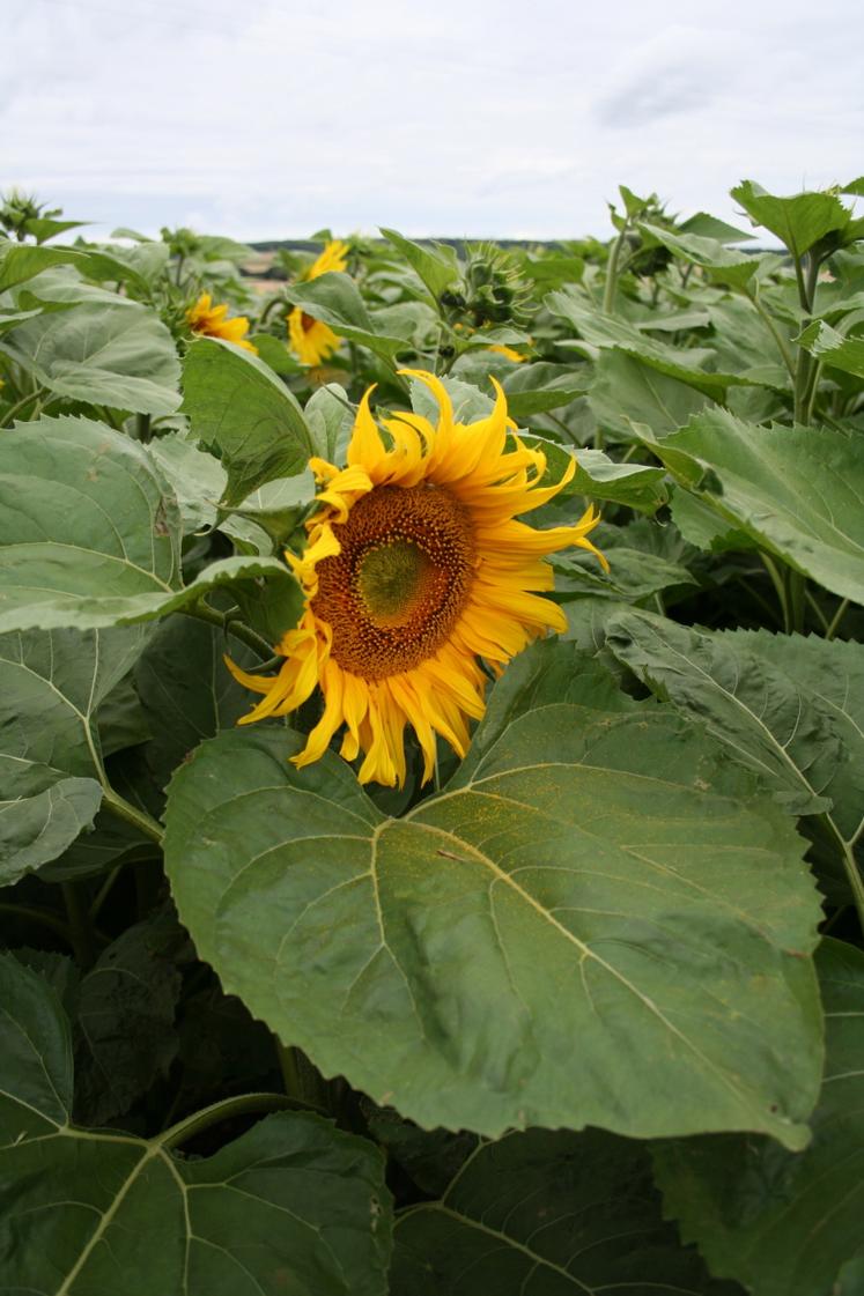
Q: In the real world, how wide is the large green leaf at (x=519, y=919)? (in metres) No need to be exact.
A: 0.27 m or so.
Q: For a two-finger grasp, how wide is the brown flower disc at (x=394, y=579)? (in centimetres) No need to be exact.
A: 10 cm, roughly.
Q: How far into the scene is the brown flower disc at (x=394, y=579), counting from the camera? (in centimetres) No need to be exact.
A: It's about 85 cm away.
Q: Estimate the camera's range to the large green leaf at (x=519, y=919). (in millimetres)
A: Looks like 730 mm.
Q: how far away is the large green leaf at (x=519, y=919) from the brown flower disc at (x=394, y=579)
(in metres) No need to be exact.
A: Straight line: 0.19 m.
